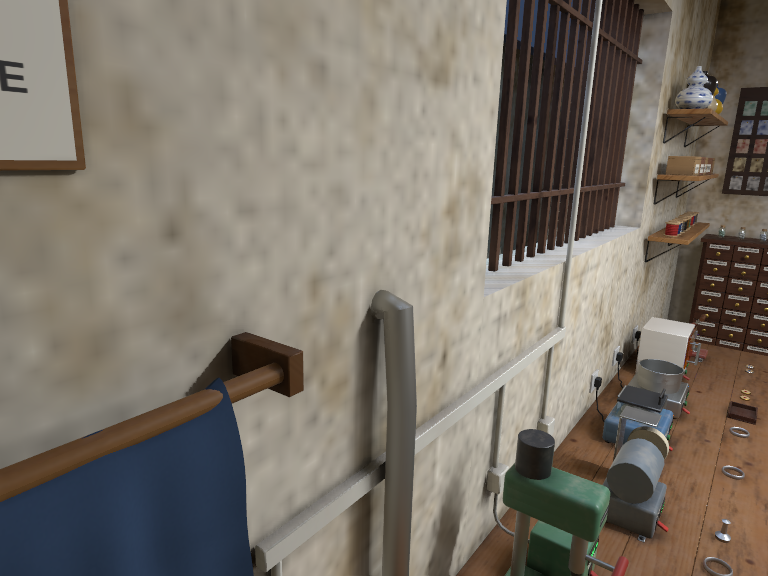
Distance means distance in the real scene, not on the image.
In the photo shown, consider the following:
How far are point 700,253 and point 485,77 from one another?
11.164ft

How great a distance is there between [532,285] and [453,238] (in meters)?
0.504

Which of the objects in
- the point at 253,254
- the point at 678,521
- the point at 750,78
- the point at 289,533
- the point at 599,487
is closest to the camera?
the point at 253,254

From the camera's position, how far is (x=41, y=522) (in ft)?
1.290

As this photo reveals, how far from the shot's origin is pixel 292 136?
26.00 inches

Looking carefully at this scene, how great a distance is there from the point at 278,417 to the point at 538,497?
69.0 centimetres

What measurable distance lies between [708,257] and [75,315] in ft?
12.652

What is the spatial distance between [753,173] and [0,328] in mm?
4171

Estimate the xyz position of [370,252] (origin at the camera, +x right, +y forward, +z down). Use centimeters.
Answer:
(-2.1, 83.2, -5.6)

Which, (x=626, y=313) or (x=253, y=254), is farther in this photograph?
(x=626, y=313)

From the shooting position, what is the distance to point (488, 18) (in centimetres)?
100.9

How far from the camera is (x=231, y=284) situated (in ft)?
2.043

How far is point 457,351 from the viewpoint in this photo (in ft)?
3.759

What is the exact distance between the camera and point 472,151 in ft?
3.436

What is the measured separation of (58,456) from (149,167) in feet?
0.895

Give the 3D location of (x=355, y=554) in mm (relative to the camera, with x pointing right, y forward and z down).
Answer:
(-51, 948, 479)

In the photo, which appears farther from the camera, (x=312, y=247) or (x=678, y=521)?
(x=678, y=521)

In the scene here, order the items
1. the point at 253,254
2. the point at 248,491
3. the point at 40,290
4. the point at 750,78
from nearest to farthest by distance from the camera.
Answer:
the point at 40,290
the point at 253,254
the point at 248,491
the point at 750,78

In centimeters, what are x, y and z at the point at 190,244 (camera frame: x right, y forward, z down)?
(-20.9, 56.9, -4.7)

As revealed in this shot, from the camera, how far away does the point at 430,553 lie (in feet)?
3.972

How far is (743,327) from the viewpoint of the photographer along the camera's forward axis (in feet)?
11.285

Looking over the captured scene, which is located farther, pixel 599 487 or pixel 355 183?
pixel 599 487

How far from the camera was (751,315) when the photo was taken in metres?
3.394
